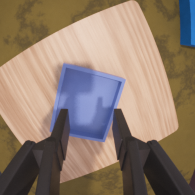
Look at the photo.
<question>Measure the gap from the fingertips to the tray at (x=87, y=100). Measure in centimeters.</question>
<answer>10.4 cm</answer>
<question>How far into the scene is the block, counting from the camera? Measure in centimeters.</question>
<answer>18.8 cm</answer>
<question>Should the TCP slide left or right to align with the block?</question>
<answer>right</answer>
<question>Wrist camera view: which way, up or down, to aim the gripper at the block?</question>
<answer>up</answer>
